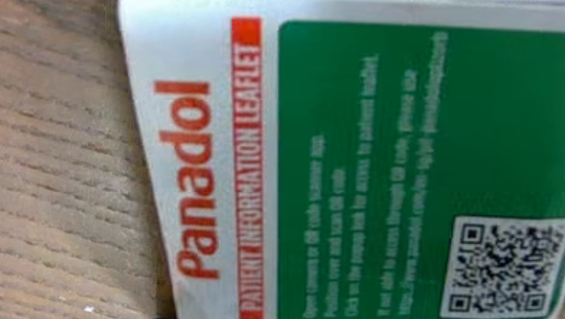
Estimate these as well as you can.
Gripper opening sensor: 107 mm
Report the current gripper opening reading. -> The gripper opening reads 107 mm.
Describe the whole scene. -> A white printed item with Panadol in red lettering lies on a brown wood-grain surface, turned so that its text runs sideways. It has a red strip reading "Patient Information Leaflet" and a green panel with pale instructions and a QR code. The picture is somewhat blurry, so the smaller text is hard to read.
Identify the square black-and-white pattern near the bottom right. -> It is a QR code.
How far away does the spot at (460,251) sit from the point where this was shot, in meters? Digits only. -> 0.065
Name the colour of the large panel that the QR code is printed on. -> The large panel is green.
